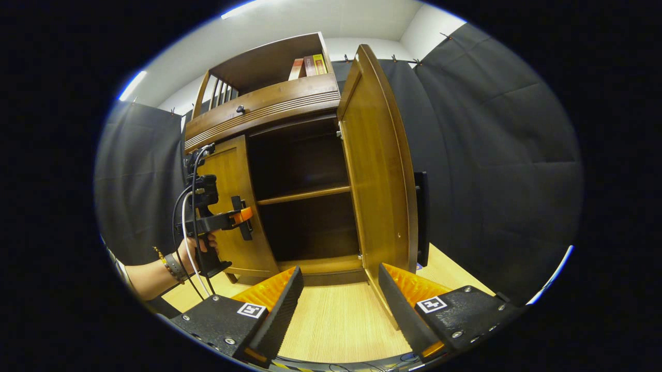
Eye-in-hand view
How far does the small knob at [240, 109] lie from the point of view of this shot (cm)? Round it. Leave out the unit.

38

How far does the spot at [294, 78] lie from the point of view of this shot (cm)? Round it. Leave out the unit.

53

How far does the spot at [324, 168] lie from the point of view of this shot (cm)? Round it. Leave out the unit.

80

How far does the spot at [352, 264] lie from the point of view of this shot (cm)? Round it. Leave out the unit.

48

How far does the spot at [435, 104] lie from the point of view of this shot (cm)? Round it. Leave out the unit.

79

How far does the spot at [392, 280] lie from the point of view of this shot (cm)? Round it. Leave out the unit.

10

